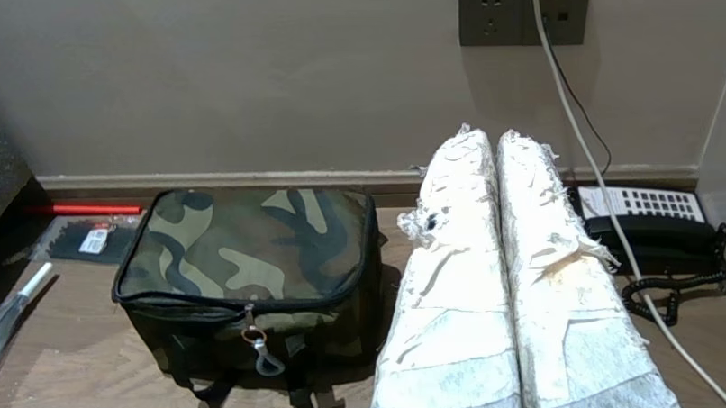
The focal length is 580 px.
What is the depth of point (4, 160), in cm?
92.5
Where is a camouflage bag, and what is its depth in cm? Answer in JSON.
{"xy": [246, 290], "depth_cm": 72.1}
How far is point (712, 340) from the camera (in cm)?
82.5
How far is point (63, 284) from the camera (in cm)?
95.6
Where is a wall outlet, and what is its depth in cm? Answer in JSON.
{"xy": [494, 4], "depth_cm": 78.8}
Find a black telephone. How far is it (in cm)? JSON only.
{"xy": [678, 243], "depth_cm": 88.5}
